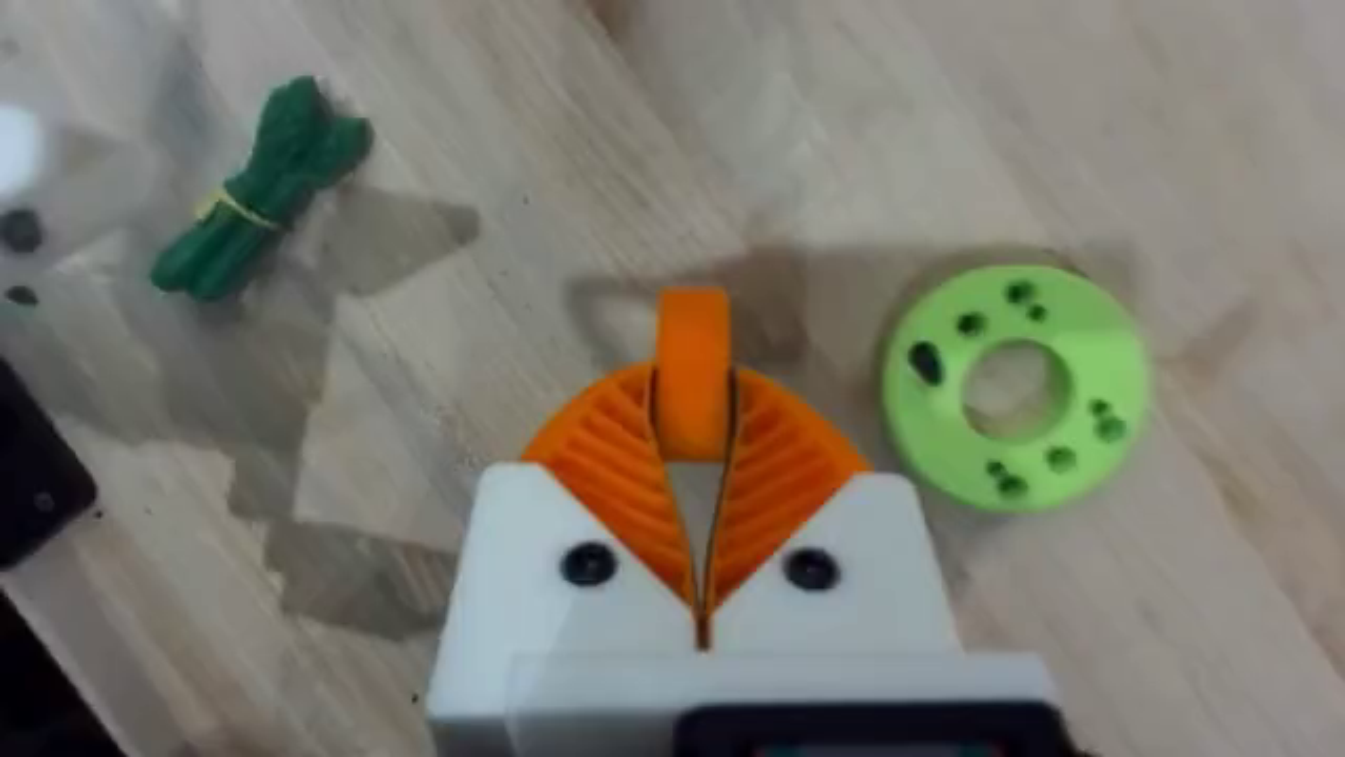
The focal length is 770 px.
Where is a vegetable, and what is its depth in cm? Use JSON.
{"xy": [261, 183], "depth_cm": 28.6}
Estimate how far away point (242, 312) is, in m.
0.32
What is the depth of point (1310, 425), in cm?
27.8
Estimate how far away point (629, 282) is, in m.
0.30
